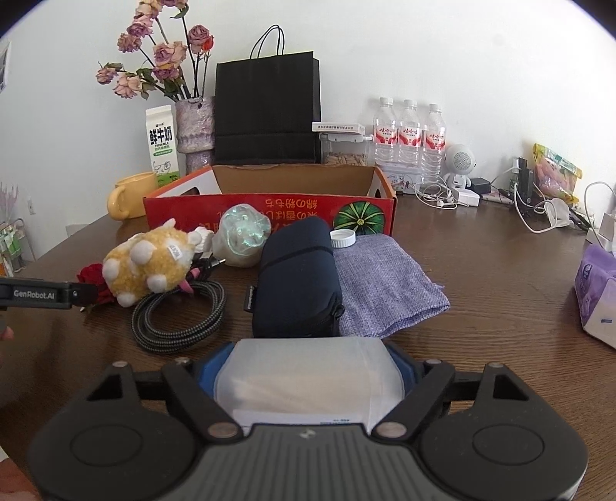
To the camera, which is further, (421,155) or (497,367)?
(421,155)

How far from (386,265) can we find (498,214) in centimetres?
46.5

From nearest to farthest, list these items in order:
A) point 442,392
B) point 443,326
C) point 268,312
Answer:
1. point 442,392
2. point 268,312
3. point 443,326

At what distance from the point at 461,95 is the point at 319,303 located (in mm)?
732

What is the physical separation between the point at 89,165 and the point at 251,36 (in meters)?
0.80

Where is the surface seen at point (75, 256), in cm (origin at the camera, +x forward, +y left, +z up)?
(35.6, 38.4, 3.6)

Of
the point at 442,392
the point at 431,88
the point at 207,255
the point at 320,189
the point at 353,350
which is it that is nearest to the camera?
the point at 442,392

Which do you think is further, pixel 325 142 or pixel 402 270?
pixel 325 142

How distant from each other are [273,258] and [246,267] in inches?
2.74

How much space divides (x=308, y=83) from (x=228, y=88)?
20.3 cm

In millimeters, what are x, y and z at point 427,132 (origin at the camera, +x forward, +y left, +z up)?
(599, -294, 360)

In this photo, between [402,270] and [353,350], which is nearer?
[353,350]

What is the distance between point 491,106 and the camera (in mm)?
550

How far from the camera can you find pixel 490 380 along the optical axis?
7.2 cm

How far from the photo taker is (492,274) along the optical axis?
302mm

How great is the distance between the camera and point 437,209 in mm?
517

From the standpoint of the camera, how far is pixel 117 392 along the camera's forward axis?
7.1 centimetres

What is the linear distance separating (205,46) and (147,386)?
0.64 meters

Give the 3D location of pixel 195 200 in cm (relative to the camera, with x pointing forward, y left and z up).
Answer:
(32.9, 14.1, 9.8)

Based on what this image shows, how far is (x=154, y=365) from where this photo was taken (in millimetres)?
190

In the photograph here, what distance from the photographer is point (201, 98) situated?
57.3 centimetres

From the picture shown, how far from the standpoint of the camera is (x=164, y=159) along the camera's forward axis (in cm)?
62.5

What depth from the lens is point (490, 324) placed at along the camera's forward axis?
0.742ft
